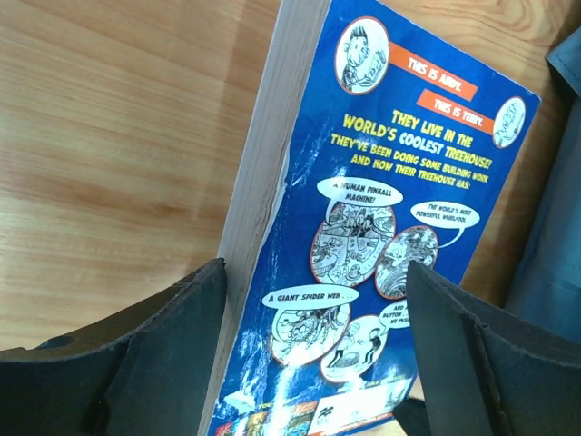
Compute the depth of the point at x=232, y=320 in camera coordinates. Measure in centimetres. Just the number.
14.4
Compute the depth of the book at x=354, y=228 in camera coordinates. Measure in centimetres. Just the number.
14.9
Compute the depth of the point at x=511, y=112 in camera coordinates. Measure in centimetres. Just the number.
16.5
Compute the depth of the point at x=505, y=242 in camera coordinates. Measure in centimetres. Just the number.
25.2
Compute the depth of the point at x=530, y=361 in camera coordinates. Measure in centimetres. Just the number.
5.9
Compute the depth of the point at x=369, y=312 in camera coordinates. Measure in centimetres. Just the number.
17.4
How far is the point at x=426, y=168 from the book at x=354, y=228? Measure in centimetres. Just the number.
3.8
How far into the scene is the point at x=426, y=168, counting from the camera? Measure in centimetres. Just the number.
15.4
